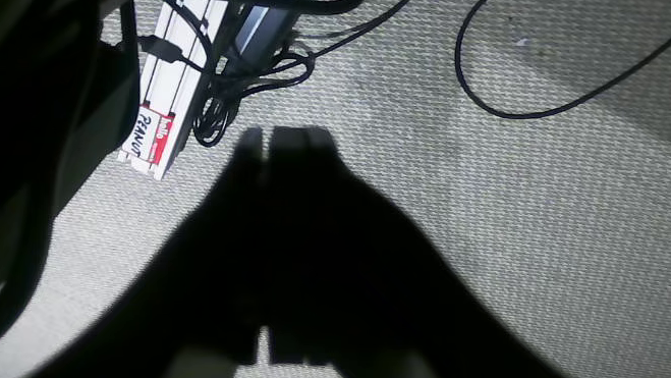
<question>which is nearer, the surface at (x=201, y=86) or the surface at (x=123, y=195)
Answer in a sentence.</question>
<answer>The surface at (x=201, y=86) is in front.</answer>
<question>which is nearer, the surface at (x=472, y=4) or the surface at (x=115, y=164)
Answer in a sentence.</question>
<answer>The surface at (x=472, y=4) is in front.</answer>
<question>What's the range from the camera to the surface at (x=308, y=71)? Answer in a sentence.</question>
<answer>It's 58.6 cm away.</answer>
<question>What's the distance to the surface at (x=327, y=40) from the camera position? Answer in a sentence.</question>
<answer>That's 56.4 cm.</answer>
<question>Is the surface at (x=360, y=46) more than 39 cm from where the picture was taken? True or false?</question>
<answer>true</answer>
